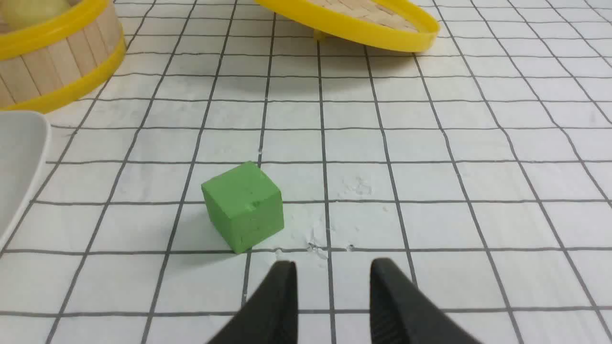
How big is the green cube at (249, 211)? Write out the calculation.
Real span ≈ 4.7 cm
Edge pixels: (226, 172), (265, 238)
Span in the image = √((265 − 226)² + (238 − 172)²) = 77 px
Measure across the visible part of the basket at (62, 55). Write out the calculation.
Real span ≈ 6.7 cm
Edge pixels: (47, 21), (70, 102)
Span in the image = √((70 − 47)² + (102 − 21)²) = 84 px
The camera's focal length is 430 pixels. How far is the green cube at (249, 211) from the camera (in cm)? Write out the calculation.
Distance from the camera = focal length × real span / span in the image = 430 × 4.7 / 77 = 26.2 cm
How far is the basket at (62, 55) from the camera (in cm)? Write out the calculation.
Distance from the camera = focal length × real span / span in the image = 430 × 6.7 / 84 = 34.3 cm
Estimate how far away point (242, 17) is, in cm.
50.7
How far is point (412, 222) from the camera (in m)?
0.28
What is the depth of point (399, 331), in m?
0.09
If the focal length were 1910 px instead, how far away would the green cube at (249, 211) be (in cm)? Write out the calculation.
Distance from the camera = focal length × real span / span in the image = 1910 × 4.7 / 77 = 116.6 cm
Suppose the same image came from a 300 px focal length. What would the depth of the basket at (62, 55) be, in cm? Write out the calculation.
Distance from the camera = focal length × real span / span in the image = 300 × 6.7 / 84 = 23.9 cm
